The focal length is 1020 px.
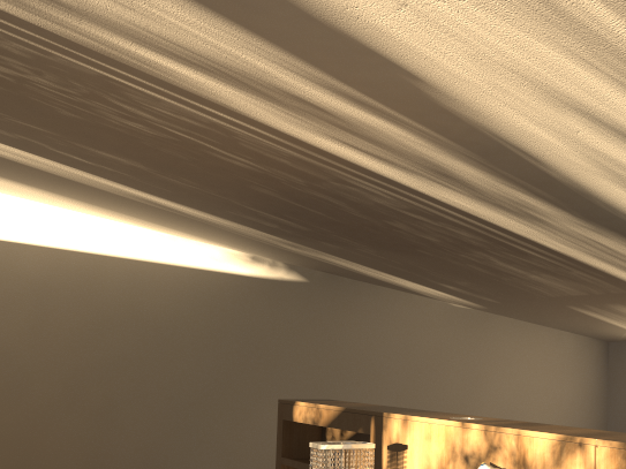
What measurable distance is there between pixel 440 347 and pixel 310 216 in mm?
2758

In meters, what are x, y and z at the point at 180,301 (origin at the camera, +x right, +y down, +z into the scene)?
(-0.92, 0.48, 7.47)

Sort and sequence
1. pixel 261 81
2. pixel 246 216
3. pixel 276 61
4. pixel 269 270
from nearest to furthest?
pixel 276 61 → pixel 261 81 → pixel 246 216 → pixel 269 270

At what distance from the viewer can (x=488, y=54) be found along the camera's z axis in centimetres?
301

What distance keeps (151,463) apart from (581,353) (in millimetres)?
3810

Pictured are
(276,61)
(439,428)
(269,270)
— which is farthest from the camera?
(269,270)

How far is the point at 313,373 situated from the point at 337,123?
13.3ft

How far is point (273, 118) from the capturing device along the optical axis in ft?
13.5

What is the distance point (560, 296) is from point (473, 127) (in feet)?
11.6

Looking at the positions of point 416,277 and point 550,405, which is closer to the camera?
point 416,277

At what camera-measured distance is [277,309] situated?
773 cm

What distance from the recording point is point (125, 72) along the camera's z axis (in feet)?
12.9

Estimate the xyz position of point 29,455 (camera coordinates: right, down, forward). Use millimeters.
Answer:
(-1834, 1457, 6993)

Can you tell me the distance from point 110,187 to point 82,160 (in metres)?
0.58

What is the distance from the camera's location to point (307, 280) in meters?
7.84

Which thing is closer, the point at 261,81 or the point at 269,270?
the point at 261,81

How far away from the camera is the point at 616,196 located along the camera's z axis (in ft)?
13.8

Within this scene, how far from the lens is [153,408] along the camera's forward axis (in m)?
7.32

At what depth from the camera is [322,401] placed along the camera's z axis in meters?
5.59

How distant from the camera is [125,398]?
726cm

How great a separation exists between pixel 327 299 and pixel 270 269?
507 millimetres

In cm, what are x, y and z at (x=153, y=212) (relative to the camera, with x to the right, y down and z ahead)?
(-99, -13, 673)

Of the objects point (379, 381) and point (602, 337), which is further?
point (602, 337)
